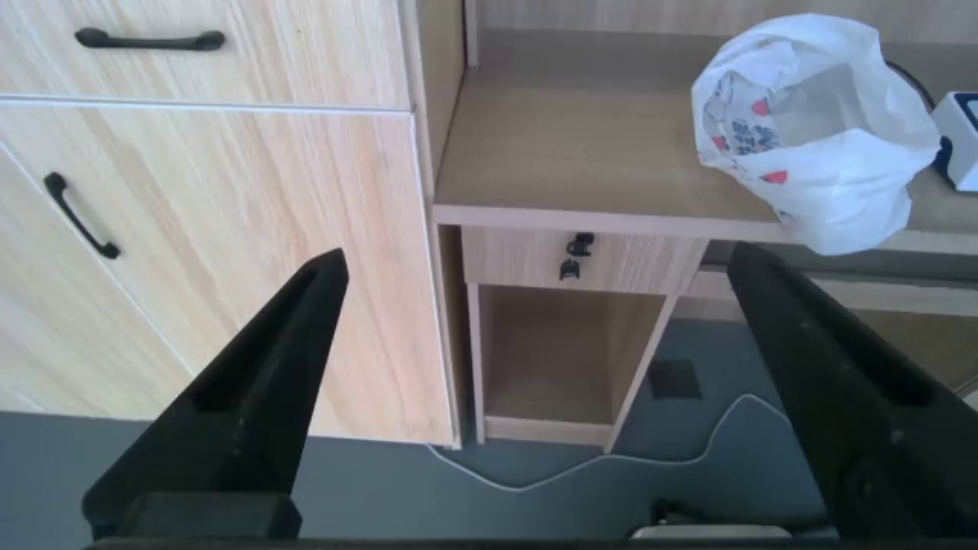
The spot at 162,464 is thirty-one centimetres above the work surface.
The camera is thirty-eight centimetres above the work surface.
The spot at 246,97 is twelve centimetres above the work surface.
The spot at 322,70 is fifteen centimetres above the work surface.
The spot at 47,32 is seventeen centimetres above the work surface.
